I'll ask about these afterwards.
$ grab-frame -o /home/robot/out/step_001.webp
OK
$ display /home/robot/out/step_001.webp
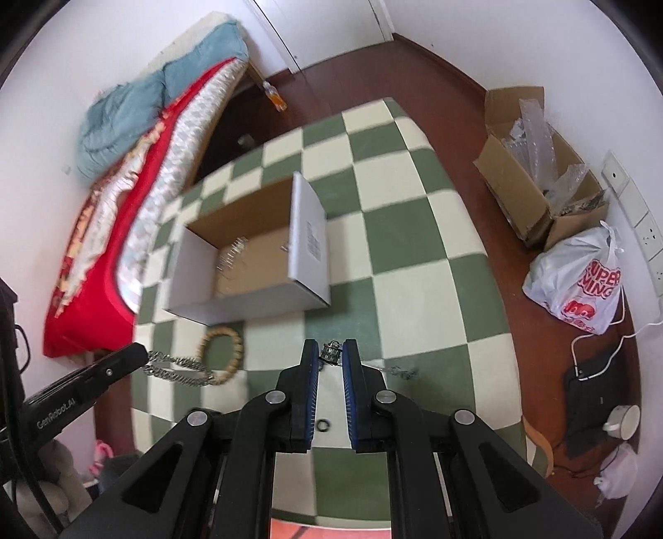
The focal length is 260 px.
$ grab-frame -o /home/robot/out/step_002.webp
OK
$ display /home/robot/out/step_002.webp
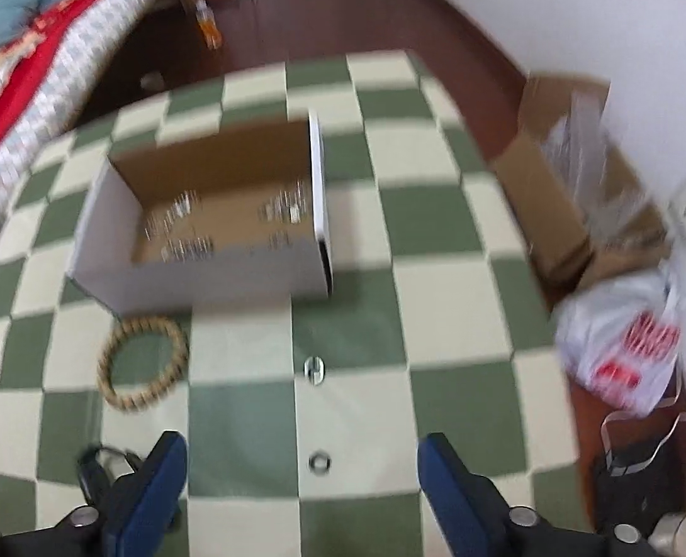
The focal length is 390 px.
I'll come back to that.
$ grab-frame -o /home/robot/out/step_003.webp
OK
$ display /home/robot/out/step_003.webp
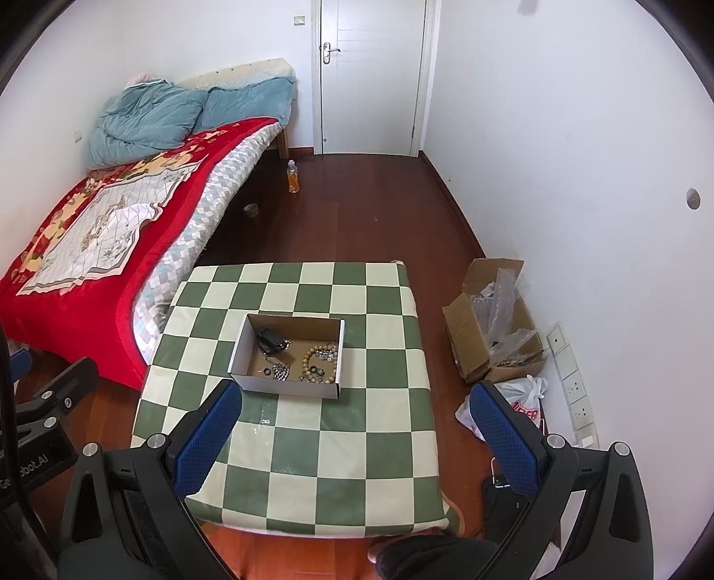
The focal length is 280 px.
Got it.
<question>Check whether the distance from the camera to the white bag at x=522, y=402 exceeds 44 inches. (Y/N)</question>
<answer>N</answer>
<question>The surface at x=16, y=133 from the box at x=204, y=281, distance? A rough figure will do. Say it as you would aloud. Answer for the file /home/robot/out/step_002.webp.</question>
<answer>twenty-three inches</answer>
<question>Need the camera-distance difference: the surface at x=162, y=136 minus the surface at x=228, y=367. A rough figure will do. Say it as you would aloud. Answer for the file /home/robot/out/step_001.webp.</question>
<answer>seventeen inches</answer>
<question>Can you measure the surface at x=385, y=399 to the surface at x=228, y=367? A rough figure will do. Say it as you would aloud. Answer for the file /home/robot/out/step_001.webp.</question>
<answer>ten inches</answer>
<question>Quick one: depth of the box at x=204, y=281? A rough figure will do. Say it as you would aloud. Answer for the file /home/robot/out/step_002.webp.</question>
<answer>ten inches</answer>
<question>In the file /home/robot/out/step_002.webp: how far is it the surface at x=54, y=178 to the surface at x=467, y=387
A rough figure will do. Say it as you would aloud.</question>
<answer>twenty inches</answer>
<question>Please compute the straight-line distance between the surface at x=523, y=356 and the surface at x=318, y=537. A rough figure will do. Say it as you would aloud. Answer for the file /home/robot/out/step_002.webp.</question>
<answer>seven inches</answer>
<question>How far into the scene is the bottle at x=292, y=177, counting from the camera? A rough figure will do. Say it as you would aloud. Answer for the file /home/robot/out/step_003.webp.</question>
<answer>sixty-five inches</answer>
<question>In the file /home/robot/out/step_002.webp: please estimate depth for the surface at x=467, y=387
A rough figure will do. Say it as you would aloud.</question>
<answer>nine inches</answer>
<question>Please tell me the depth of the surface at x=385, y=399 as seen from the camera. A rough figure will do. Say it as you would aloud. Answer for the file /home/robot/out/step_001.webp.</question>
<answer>three inches</answer>
